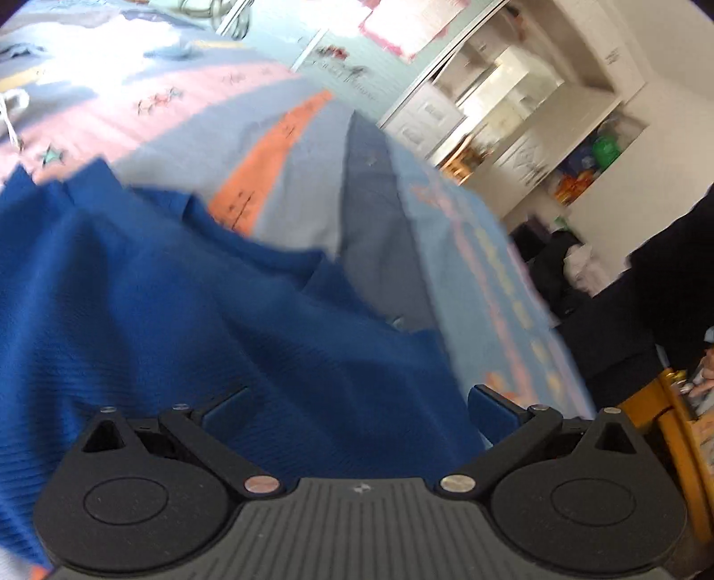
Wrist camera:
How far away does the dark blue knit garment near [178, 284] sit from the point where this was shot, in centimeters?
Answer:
16.8 cm
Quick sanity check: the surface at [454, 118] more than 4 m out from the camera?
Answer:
no
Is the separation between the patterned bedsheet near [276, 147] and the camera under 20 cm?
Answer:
no
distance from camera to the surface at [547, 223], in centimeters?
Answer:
201.7 cm
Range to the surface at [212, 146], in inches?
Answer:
13.6 in
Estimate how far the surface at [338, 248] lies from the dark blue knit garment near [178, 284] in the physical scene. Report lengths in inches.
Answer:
8.9 in
